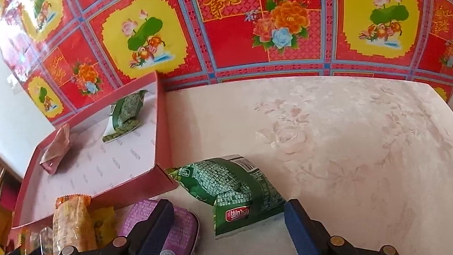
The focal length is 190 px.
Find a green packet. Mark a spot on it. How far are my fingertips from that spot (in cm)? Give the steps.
Where the fingertips would meet: at (232, 204), depth ~ 12.9 cm
Green packet: at (230, 188), depth ~ 10.7 cm
Ahead = object depth - fingertip depth = 10.7 - 12.9 = -2.2 cm
Right of the fingertips ~ -0.1 cm
Down from the fingertips ~ -1.6 cm
Total distance = sqrt(ahead**2 + right**2 + down**2) = sqrt((-2.2)**2 + (-0.1)**2 + (-1.6)**2) = 2.7 cm
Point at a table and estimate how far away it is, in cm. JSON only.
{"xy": [340, 135], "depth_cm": 14.9}
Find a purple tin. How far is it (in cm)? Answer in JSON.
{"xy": [179, 233], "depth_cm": 11.2}
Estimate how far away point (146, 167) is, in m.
0.170
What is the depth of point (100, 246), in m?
0.115
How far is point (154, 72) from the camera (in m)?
0.229
